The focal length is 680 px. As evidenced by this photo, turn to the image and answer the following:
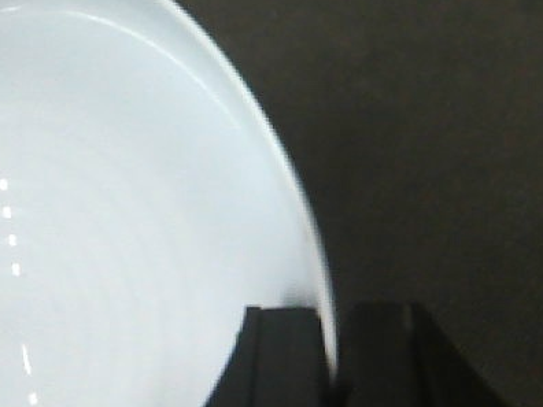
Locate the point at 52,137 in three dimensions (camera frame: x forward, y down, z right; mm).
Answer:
(166, -16, -51)

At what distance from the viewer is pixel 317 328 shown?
105 mm

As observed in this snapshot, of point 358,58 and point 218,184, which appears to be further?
point 358,58

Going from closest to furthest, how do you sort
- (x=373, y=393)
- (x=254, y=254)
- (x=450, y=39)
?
(x=373, y=393)
(x=254, y=254)
(x=450, y=39)

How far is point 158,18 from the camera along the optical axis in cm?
14.3

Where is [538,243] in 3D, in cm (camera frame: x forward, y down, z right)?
(31.7, 1.9, 12.7)

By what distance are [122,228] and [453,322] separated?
0.20 m

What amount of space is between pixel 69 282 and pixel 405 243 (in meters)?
0.20

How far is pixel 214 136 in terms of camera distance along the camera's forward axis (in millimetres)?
147

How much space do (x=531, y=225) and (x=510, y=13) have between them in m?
0.12

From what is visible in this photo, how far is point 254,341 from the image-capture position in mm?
104

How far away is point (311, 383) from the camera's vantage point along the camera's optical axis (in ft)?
0.30

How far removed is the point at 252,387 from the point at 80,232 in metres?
0.09

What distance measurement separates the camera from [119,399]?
0.16m

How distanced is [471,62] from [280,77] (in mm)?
105

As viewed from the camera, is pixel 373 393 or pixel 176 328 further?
pixel 176 328

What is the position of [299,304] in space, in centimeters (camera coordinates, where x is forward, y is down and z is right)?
(12.9, 1.9, 0.5)

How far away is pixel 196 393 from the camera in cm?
15.1

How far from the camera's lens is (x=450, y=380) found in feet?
0.29

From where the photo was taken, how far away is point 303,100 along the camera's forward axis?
0.37 meters

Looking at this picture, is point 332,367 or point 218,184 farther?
point 218,184

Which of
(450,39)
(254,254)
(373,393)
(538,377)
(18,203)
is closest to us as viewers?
(373,393)

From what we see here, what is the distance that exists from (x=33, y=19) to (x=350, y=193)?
20.7 cm
